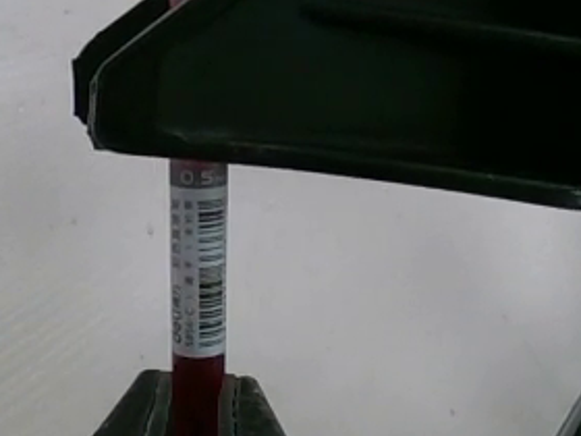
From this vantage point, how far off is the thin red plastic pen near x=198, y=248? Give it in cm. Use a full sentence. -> Seen from the camera, the thin red plastic pen near x=198, y=248 lies at a depth of 13.7 cm.
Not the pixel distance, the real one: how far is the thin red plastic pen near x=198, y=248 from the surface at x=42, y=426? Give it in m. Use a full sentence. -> Between the thin red plastic pen near x=198, y=248 and the surface at x=42, y=426, the distance is 0.156 m.
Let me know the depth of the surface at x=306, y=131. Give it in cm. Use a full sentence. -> The surface at x=306, y=131 lies at roughly 12.6 cm from the camera.
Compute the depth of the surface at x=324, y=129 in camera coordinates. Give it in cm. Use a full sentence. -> The surface at x=324, y=129 lies at roughly 12.6 cm from the camera.
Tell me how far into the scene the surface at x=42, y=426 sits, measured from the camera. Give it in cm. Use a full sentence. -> The depth of the surface at x=42, y=426 is 26.2 cm.
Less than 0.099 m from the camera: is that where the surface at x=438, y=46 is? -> nope
